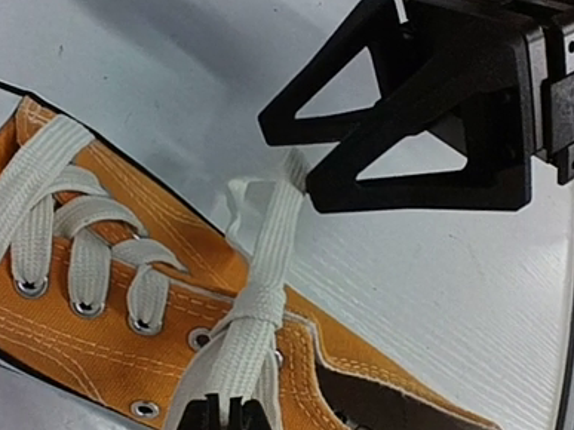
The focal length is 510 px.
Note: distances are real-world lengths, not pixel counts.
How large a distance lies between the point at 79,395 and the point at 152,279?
4.7cm

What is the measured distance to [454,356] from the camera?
0.866 ft

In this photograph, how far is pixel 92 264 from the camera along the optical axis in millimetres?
128

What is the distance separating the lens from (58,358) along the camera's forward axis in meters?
0.126

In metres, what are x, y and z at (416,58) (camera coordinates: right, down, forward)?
(0.057, -0.066, 0.207)

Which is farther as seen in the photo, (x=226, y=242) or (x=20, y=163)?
(x=226, y=242)

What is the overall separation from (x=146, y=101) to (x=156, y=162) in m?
0.030

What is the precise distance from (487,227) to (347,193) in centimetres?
19.6

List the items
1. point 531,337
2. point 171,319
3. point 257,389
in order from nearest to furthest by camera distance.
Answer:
point 257,389 < point 171,319 < point 531,337

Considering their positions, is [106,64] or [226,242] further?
[106,64]

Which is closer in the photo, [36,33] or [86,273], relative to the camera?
[86,273]

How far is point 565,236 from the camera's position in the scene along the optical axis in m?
0.383

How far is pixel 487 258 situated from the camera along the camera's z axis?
1.012 ft

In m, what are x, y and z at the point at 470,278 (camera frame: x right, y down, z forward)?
(0.112, 0.040, 0.293)

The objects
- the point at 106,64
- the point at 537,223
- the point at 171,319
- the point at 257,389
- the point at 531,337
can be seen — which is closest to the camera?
the point at 257,389

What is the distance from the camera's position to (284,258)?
138 millimetres

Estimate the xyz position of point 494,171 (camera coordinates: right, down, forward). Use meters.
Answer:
(0.071, -0.014, 0.164)

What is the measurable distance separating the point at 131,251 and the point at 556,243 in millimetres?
350

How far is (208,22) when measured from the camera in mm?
250

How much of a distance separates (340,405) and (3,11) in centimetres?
21.0

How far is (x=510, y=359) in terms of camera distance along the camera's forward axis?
291mm

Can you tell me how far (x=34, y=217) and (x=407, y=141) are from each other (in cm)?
23.5

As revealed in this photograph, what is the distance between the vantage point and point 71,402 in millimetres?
157
